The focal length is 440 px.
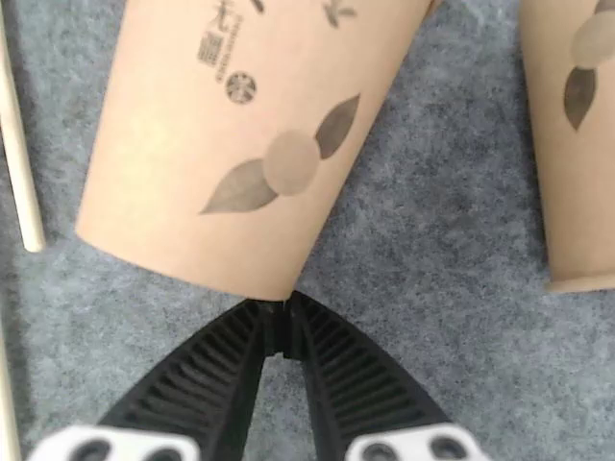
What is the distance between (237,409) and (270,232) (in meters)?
0.037

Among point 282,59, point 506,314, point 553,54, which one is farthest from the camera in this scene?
point 506,314

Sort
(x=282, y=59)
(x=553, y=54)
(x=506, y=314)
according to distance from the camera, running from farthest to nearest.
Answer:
1. (x=506, y=314)
2. (x=553, y=54)
3. (x=282, y=59)

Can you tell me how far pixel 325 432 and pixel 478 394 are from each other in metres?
0.076

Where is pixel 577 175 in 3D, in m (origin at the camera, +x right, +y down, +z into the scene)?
(0.067, -0.012, 0.108)

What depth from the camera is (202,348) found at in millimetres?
100

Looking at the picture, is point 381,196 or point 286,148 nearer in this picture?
point 286,148

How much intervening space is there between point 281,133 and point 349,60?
0.020 meters

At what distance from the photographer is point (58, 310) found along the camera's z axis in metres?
0.133

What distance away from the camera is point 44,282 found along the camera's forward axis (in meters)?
0.134

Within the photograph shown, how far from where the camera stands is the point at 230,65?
0.274 ft

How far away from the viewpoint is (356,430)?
7.8 centimetres

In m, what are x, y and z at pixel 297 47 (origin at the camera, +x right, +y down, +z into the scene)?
(-0.001, -0.034, 0.084)

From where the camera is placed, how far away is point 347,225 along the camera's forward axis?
0.460 feet

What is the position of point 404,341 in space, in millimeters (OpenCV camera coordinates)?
(32, 37, 138)

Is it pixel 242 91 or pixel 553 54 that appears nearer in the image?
pixel 242 91

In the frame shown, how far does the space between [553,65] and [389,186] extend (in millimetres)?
55

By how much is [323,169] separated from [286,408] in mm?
78

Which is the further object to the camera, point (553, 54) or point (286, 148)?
point (553, 54)

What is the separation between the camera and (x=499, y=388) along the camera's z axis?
0.139 m

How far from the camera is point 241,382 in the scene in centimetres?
9.4

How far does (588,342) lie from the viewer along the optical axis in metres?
0.142
